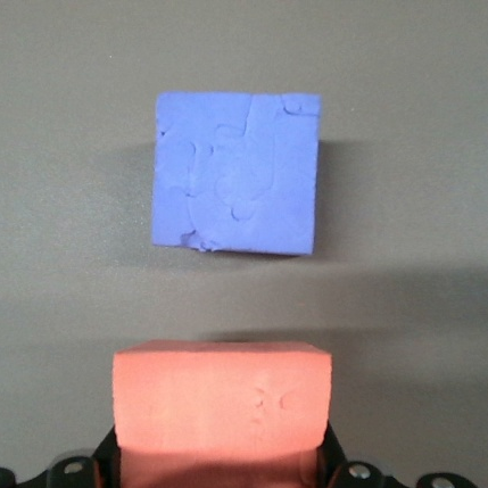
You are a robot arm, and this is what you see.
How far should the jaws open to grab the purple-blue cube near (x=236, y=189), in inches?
2.4
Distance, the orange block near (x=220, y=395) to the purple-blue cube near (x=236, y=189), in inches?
3.0
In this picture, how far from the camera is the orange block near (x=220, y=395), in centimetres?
12.7
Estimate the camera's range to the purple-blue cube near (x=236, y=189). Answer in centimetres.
16.5
